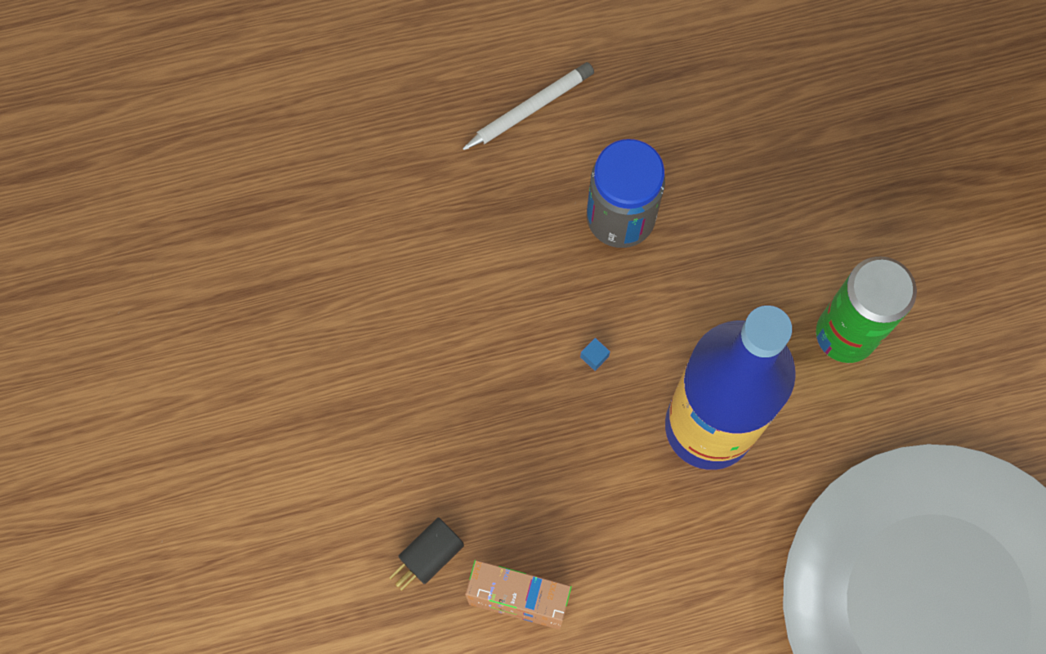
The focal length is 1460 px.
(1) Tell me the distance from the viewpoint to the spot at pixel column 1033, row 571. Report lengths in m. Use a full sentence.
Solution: Seen from the camera, the spot at pixel column 1033, row 571 lies at a depth of 1.187 m.
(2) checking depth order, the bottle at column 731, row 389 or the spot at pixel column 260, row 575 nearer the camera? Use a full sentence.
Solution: Weighing the bottle at column 731, row 389 against the spot at pixel column 260, row 575 for camera distance, the nearer is the bottle at column 731, row 389.
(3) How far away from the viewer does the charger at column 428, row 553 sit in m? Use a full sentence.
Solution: The camera is separated from the charger at column 428, row 553 by 1.167 m.
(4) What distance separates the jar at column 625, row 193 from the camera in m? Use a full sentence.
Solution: The jar at column 625, row 193 is at a depth of 1.166 m.
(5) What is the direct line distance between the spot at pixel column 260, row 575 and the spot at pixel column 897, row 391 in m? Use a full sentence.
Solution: The distance separating the spot at pixel column 260, row 575 and the spot at pixel column 897, row 391 is roughly 0.552 m.
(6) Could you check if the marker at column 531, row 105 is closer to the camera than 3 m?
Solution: Yes.
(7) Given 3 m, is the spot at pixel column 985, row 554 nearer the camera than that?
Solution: Yes.
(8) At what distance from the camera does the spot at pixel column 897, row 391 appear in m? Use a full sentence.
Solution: The distance between the lens and the spot at pixel column 897, row 391 is 1.234 m.
